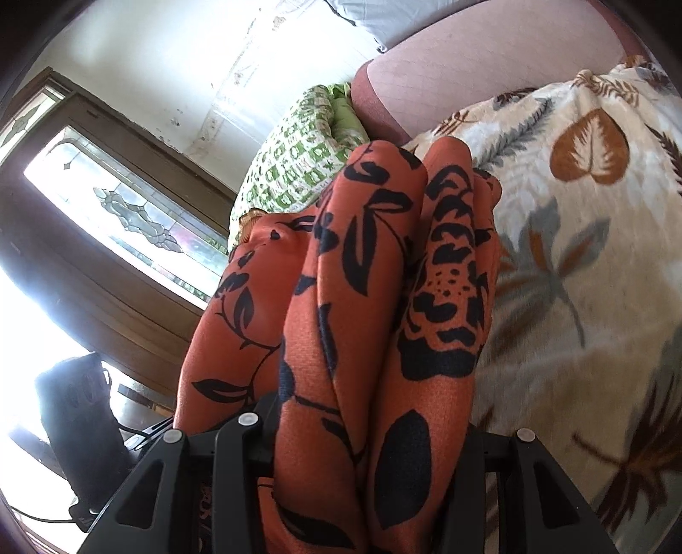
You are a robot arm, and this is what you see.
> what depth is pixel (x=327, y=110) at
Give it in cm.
51.1 cm
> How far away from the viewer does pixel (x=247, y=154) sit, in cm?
101.3 cm
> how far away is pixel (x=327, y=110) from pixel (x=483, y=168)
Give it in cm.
44.9 cm
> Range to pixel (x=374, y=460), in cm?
6.4 cm
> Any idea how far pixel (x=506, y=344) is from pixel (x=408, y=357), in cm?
11.7 cm
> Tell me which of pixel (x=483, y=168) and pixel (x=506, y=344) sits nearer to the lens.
Pixel (x=506, y=344)
